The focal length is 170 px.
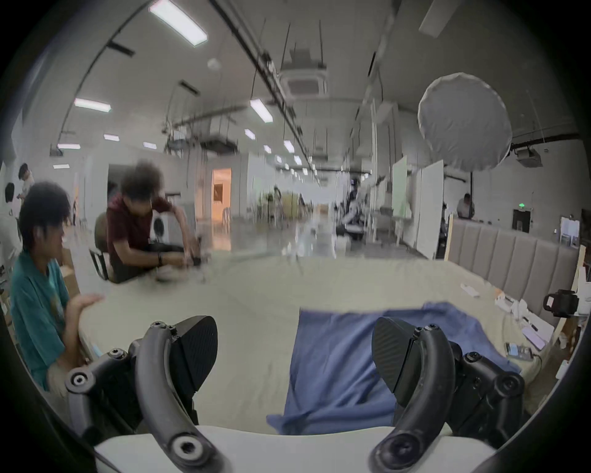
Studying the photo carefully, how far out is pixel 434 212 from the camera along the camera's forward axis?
2.456 meters

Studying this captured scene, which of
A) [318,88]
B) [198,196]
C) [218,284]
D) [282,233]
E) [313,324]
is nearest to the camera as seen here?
[313,324]

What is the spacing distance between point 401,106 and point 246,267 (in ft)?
25.270

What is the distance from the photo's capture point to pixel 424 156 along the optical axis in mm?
5147

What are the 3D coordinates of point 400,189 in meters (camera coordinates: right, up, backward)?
(2.594, 1.190, -3.743)

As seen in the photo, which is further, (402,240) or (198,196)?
(198,196)

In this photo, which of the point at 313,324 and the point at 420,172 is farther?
the point at 420,172

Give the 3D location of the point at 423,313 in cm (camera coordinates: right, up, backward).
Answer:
(45.3, -27.1, -47.6)

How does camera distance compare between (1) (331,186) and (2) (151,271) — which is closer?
(2) (151,271)

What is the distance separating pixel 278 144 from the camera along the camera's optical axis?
7.067m

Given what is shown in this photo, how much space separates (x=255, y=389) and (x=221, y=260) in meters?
0.859

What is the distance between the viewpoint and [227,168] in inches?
269.14

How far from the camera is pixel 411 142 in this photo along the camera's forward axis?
5122mm

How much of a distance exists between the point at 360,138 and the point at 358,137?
154 millimetres

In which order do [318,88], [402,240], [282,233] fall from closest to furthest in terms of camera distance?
[318,88] < [402,240] < [282,233]

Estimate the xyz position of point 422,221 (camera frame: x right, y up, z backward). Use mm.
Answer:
(2568, 313, -2953)

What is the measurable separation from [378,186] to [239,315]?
6174 millimetres

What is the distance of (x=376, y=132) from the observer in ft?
16.928

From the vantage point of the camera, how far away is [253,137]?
6958mm

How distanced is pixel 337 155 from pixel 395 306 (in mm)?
7783

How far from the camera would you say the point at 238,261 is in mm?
1016

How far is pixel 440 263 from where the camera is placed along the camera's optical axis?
3.357ft

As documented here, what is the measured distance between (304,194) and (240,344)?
7.378m
